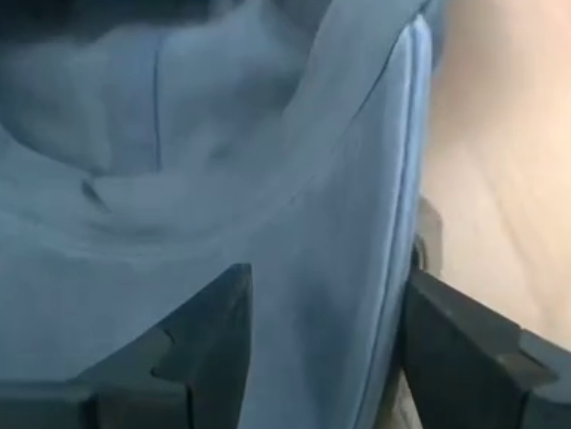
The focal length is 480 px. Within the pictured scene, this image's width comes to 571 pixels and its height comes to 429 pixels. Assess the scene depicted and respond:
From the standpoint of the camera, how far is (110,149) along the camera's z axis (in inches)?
5.99

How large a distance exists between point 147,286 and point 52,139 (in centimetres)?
6.0

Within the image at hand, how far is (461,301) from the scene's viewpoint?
0.281 feet

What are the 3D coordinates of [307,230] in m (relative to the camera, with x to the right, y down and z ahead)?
(0.005, 0.004, 0.113)

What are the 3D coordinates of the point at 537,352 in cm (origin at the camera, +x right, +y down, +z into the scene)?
(3.5, 1.9, 6.8)

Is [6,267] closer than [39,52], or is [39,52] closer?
[6,267]

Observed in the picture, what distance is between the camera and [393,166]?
0.10m

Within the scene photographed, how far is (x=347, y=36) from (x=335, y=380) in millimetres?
77

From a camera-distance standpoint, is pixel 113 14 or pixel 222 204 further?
pixel 113 14

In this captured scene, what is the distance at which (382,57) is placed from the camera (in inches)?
3.83

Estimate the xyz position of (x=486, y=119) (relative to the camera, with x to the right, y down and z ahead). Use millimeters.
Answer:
(63, -30, 152)

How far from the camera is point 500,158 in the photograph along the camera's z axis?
0.487ft

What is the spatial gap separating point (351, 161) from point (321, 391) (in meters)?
0.05

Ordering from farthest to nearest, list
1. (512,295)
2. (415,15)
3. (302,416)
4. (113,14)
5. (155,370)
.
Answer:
(113,14), (512,295), (302,416), (415,15), (155,370)

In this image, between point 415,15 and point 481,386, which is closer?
point 481,386

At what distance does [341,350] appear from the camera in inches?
4.09

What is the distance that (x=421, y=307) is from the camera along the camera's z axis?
3.50 inches

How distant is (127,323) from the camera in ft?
0.43

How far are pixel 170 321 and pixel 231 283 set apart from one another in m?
0.02

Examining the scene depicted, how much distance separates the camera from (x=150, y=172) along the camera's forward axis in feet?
0.49

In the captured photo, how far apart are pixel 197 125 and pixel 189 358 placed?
0.10 meters

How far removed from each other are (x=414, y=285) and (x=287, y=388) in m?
0.04

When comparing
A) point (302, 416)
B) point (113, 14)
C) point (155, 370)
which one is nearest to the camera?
point (155, 370)
